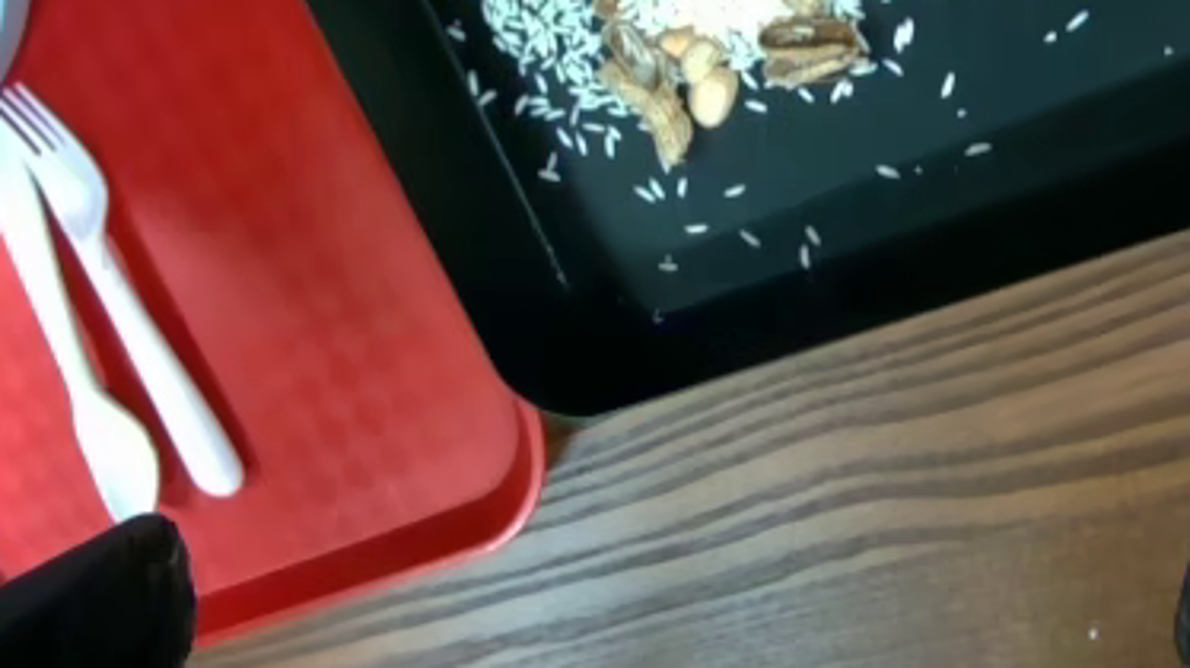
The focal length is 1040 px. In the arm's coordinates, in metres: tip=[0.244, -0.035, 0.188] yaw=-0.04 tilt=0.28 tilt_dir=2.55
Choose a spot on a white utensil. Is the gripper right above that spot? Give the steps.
White utensil: at (62, 163)
Spot straight below the gripper: (861, 124)
Error right in the image ~ -0.267 m
Error up in the image ~ -0.029 m
Image right, in the arm's axes = (cos(yaw), sin(yaw)) = (cos(-0.04), sin(-0.04)) = (0.999, -0.040)
Image up, in the arm's axes = (-sin(yaw), cos(yaw)) = (0.040, 0.999)
Move = error right * image right + error up * image up = -0.267 * (0.999, -0.040) + (-0.029) * (0.040, 0.999) = (-0.268, -0.018) m
Goal = tip + move = (0.244, -0.035) + (-0.268, -0.018) = (-0.024, -0.053) m
Distance to move = sqrt((-0.268)**2 + (-0.018)**2) = 0.269 m
Lined up (within 0.02 m)? 0.269 >= 0.02, so no
